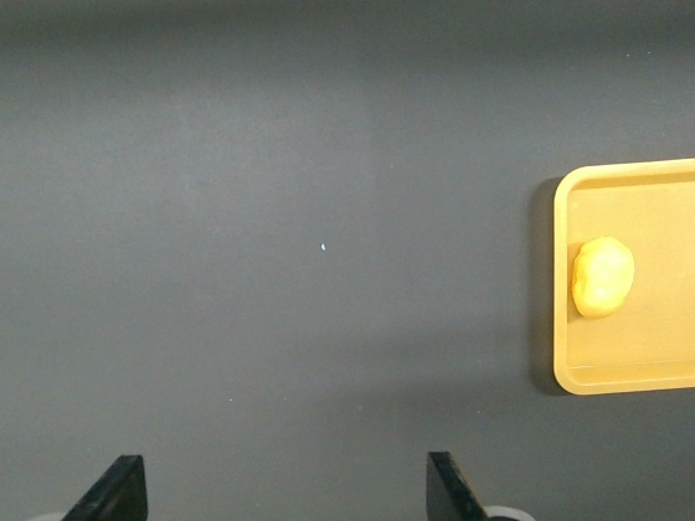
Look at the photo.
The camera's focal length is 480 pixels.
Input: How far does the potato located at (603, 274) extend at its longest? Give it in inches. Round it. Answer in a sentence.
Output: The physical length of the potato located at (603, 274) comes to roughly 3in.
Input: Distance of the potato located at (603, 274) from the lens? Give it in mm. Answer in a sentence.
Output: Measured from the camera, the potato located at (603, 274) is 509mm away.
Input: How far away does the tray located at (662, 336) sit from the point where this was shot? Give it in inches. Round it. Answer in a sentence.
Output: The distance from the camera to the tray located at (662, 336) is 22in.
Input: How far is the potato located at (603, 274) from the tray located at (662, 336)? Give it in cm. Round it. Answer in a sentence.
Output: The estimated distance from the tray located at (662, 336) to the potato located at (603, 274) is 14cm.
